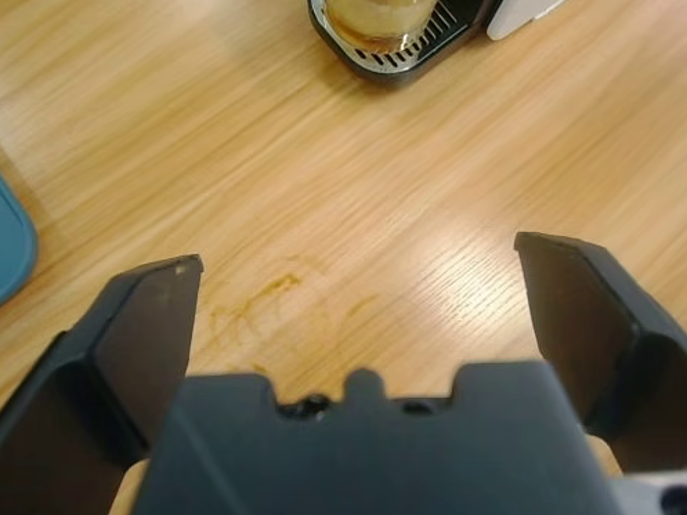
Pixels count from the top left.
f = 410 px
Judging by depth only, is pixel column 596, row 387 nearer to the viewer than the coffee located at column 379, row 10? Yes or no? yes
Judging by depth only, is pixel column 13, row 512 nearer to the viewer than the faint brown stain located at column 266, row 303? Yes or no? yes
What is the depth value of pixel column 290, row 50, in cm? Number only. 27.4
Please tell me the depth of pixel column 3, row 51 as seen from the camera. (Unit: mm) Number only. 255
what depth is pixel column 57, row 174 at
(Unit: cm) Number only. 24.4
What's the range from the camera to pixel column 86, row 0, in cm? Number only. 26.7
